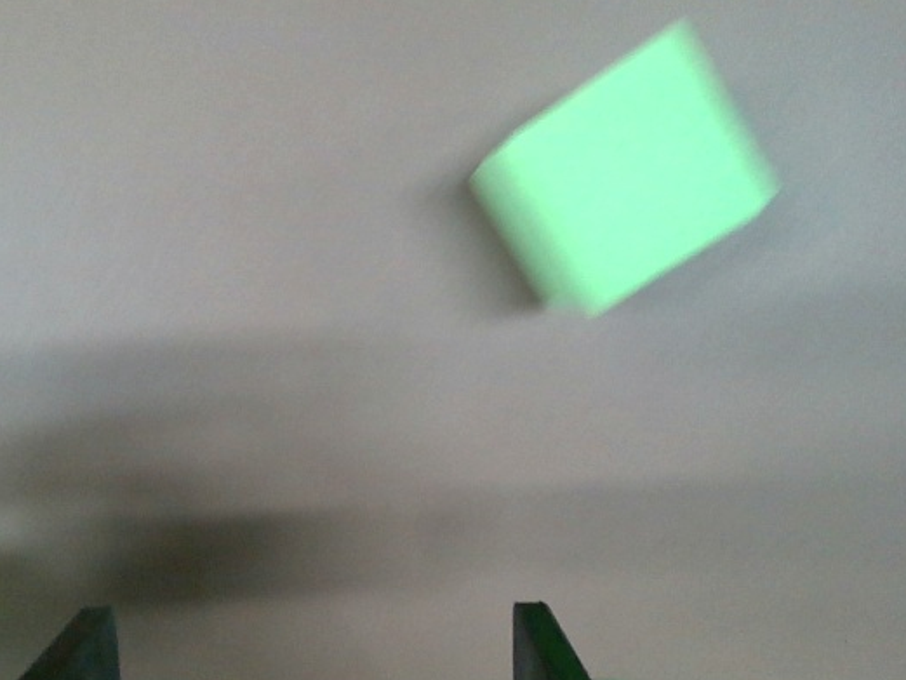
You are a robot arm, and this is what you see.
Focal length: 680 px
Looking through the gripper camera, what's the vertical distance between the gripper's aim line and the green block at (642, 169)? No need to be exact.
Up by 11 centimeters.

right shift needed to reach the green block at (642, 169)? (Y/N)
Y.

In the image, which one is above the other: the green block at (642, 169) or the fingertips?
The green block at (642, 169).

